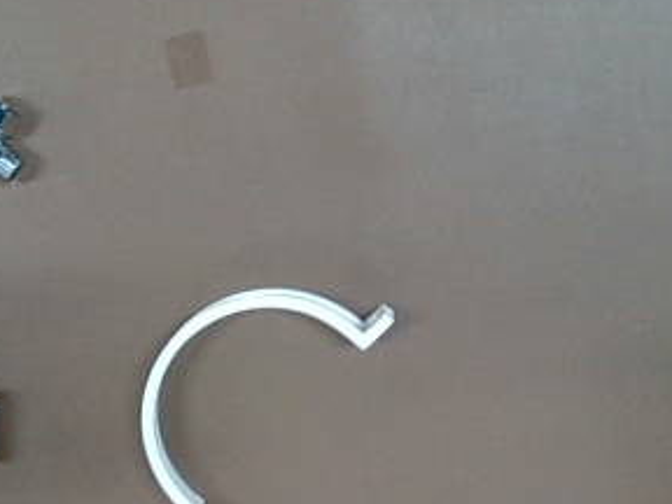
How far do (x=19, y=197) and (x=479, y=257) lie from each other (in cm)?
28.4

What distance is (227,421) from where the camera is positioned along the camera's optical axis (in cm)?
57.0

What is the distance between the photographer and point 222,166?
551 mm

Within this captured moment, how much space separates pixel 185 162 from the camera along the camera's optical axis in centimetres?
54.9

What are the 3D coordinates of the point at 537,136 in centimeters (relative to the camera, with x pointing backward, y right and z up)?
(-56.2, 11.6, 6.6)

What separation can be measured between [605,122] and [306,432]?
0.258 meters

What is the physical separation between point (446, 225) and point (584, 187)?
83mm

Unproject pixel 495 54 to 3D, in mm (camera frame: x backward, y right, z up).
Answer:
(-555, 90, 113)

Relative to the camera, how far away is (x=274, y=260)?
560 millimetres

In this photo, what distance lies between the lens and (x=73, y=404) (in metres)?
0.562

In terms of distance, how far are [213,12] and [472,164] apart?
0.177 metres

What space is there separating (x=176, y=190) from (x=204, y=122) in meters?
0.044

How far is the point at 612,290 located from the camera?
0.576m

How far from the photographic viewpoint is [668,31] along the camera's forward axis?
0.560 metres

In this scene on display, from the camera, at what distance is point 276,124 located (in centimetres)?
55.0

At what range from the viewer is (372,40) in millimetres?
548

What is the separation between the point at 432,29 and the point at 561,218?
0.136m

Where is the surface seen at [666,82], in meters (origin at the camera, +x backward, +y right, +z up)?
(-0.563, 0.188, 0.096)
